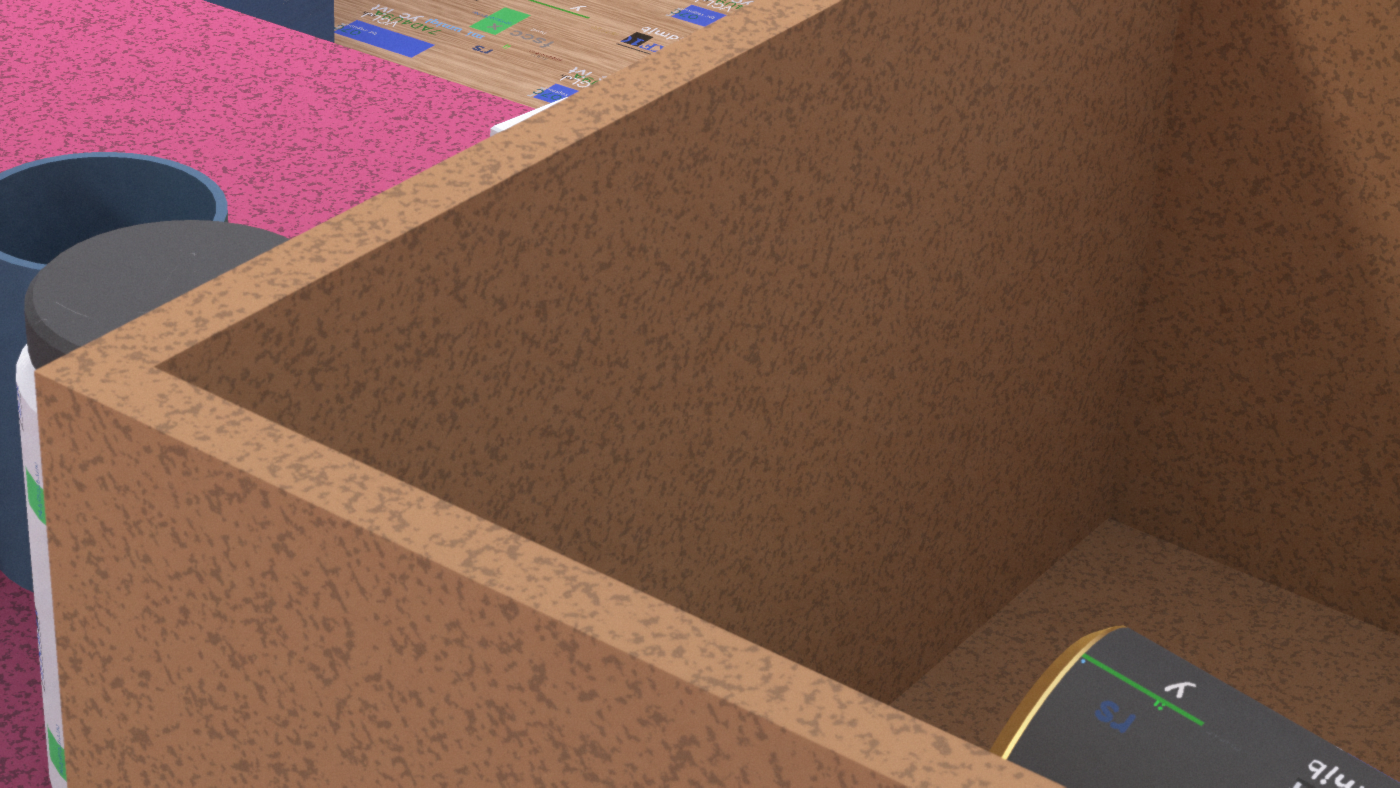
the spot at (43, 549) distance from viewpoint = 68.5 centimetres
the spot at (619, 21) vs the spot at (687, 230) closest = the spot at (687, 230)
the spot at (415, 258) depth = 53.8 centimetres
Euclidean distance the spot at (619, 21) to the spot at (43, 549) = 212.7 centimetres
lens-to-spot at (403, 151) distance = 105.8 centimetres
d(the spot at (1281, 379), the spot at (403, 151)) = 37.4 centimetres
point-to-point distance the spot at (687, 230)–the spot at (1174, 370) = 25.5 centimetres
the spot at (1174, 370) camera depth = 82.8 centimetres
